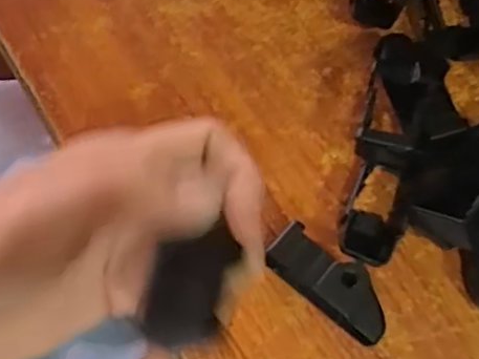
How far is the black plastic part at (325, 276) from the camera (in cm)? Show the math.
Opposite edges: (274, 240), (384, 332)
Actual size ≈ 5.4 cm
Apparent size = √((384 - 274)² + (332 - 240)²) = 143 px
Focal length ≈ 640 px
Depth = focal length × actual size / apparent size = 640 × 5.4 / 143 = 24.2 cm
